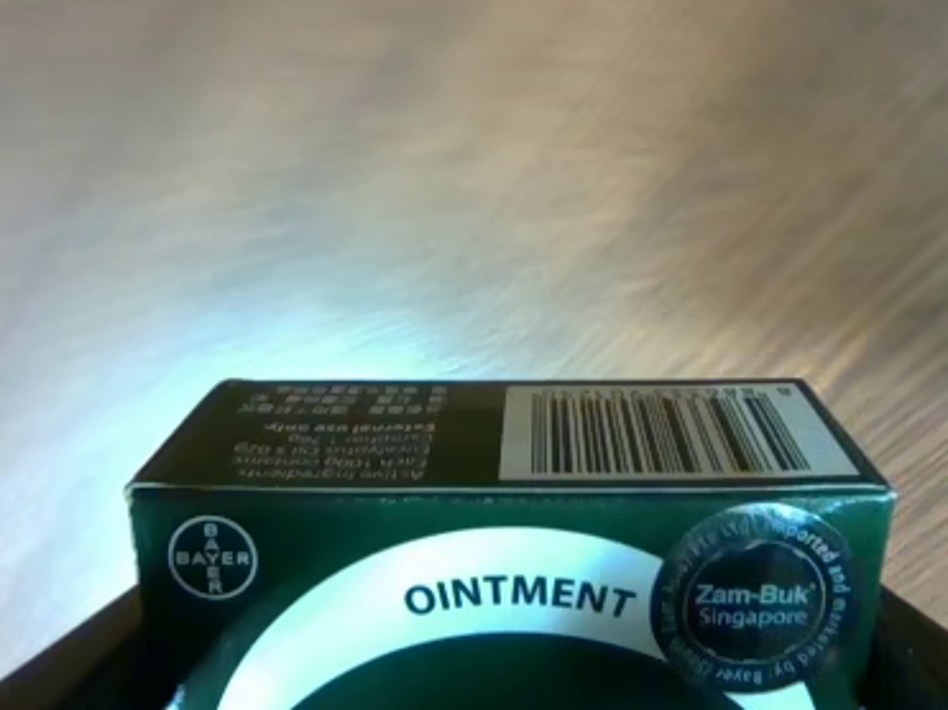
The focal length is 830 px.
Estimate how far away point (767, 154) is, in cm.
15.2
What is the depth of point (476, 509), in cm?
6.3
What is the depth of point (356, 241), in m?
0.18
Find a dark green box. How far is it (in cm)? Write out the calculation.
Location: (456, 560)
Edges: (139, 560), (880, 560)
Size in the image = 880 - 139 = 741 px
Real size ≈ 5.9 cm
Depth = focal length · real size / size in the image = 830 · 5.9 / 741 = 6.6 cm
